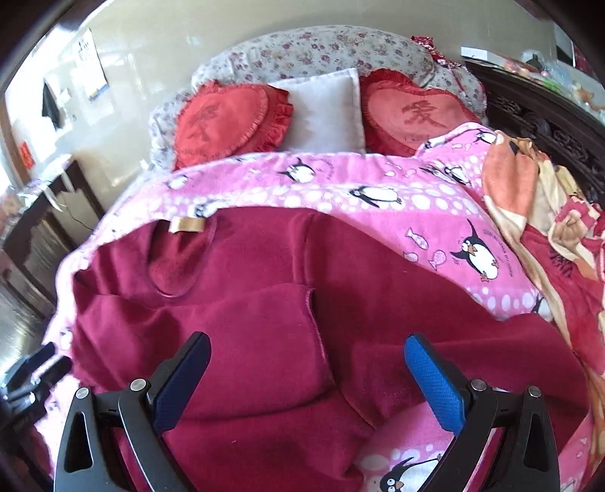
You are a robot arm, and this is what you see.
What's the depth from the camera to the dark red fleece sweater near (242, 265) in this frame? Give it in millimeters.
Around 202 mm.
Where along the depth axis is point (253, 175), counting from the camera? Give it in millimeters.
Around 305 mm.
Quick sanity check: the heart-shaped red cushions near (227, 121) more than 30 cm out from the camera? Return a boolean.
True
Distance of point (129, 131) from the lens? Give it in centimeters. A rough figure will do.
Around 89 cm.
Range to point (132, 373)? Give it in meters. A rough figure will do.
Around 0.17 m.
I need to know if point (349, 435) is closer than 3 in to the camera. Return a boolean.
False
